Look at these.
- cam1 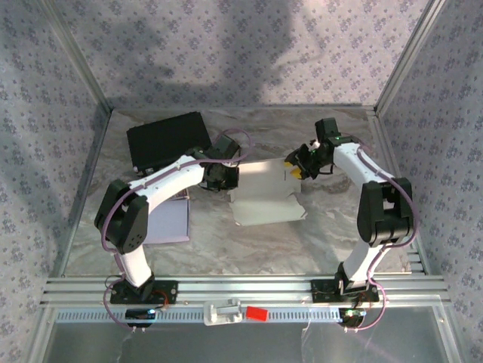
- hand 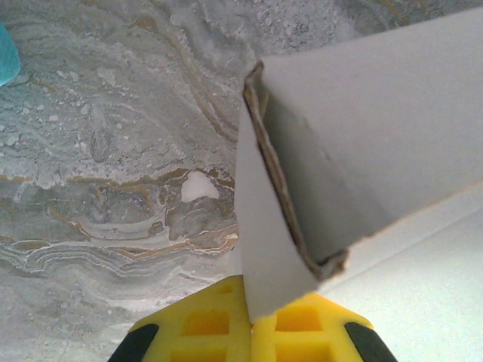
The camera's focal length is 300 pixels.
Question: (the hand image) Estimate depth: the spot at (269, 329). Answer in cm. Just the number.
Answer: 6.1

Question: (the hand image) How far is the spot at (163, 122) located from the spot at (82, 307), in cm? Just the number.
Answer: 11.5

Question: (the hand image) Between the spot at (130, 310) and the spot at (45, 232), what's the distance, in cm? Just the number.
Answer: 6.5

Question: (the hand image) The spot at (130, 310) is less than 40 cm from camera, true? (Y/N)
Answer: Y

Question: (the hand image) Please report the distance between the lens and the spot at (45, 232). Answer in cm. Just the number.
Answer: 15.8

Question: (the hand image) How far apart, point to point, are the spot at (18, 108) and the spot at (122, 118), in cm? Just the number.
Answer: 4.9

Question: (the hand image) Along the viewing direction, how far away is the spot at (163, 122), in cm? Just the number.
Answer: 16.2

